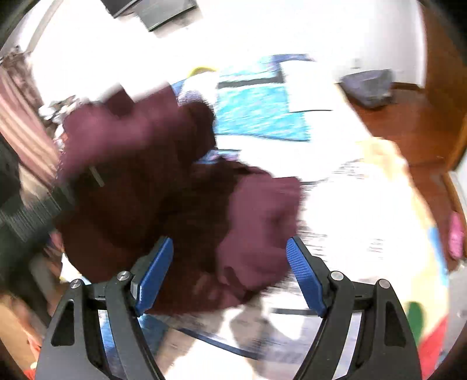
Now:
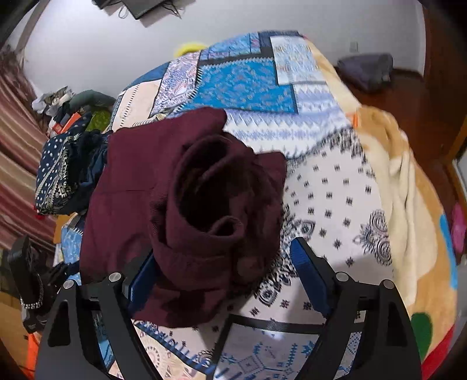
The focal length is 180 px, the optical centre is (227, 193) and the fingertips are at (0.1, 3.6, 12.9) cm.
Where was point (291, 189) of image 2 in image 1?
[307, 209]
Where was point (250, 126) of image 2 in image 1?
[267, 151]
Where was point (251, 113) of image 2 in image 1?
[267, 140]
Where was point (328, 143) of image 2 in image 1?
[339, 171]
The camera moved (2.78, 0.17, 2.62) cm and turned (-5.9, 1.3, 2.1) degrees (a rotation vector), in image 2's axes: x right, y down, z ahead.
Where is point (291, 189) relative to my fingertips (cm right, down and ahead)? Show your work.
Match in image 1: (307, 209)
Lens distortion: too large to triangulate
Estimated depth ≈ 20.1 cm
Right of the camera ≈ 7.5 cm
Down from the camera ≈ -0.5 cm
From the fingertips = (right, down, depth) - fingertips = (7.5, -0.5, 20.1) - (0.1, 3.6, 12.9) = (7.4, -4.1, 7.2) cm
Between the fingers? no
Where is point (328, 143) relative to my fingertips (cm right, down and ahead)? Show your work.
Match in image 1: (339, 171)
Lens distortion: too large to triangulate
Estimated depth ≈ 19.3 cm
Right of the camera ≈ 12.7 cm
Down from the camera ≈ -6.2 cm
From the fingertips = (right, down, depth) - fingertips = (12.7, -6.2, 19.3) - (0.1, 3.6, 12.9) = (12.6, -9.8, 6.4) cm
Between the fingers? no
